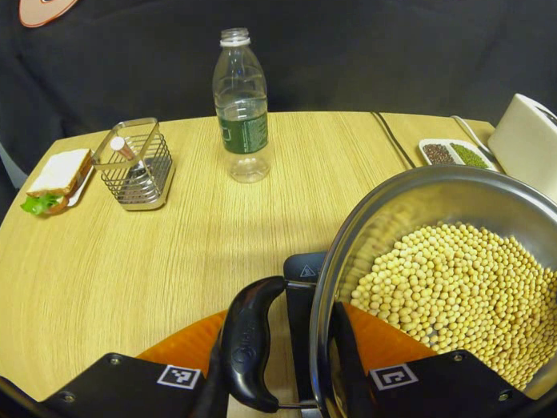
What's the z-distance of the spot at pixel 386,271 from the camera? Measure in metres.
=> Estimated at 0.182 metres.
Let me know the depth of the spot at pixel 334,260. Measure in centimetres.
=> The depth is 13.3 centimetres.
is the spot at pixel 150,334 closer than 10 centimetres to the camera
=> No.
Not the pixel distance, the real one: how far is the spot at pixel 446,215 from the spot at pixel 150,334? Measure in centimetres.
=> Somewhere around 33.3 centimetres.
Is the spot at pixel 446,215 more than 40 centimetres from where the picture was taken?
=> No.
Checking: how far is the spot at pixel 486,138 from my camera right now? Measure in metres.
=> That's 0.466 metres.
